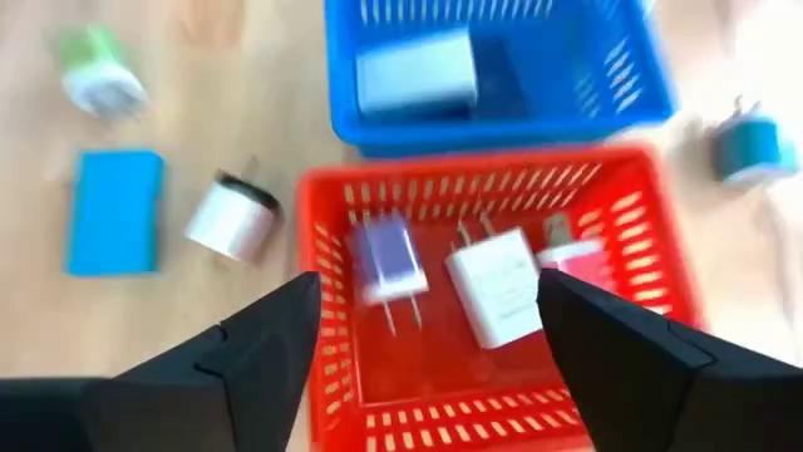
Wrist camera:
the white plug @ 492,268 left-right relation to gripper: Right.
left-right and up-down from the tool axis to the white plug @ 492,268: Right: 3.3 centimetres, down: 3.2 centimetres.
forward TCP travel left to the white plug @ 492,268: 7.7 centimetres.
